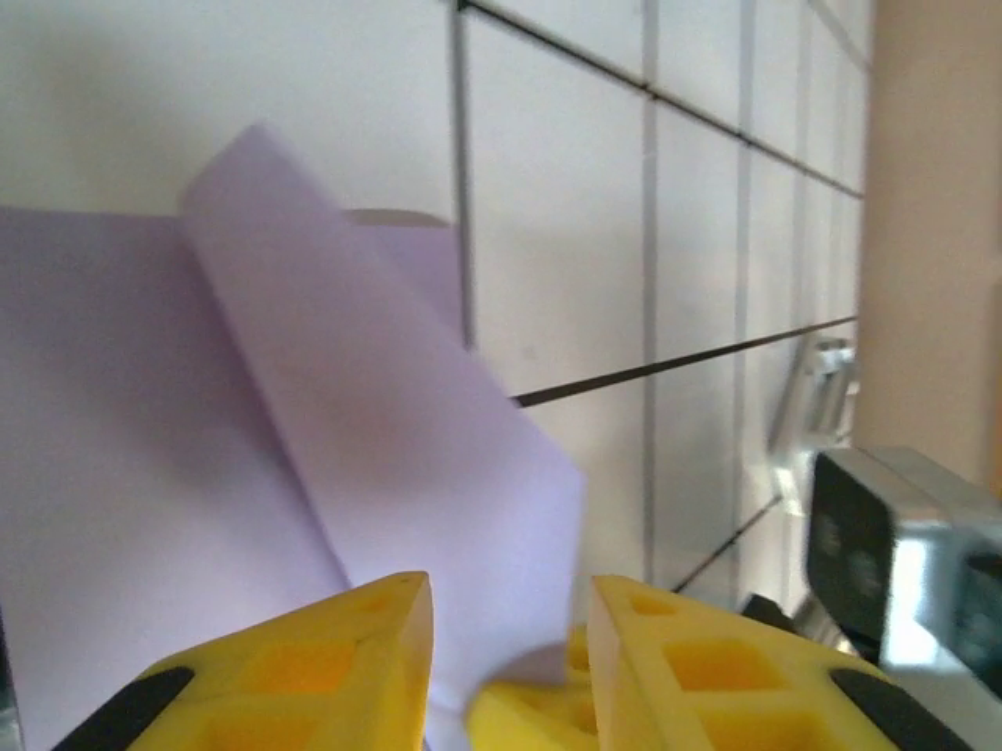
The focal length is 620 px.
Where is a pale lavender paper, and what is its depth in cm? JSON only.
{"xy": [353, 384], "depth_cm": 12.7}
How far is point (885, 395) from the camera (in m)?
0.576
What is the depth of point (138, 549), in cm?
9.9
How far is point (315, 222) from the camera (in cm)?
11.9
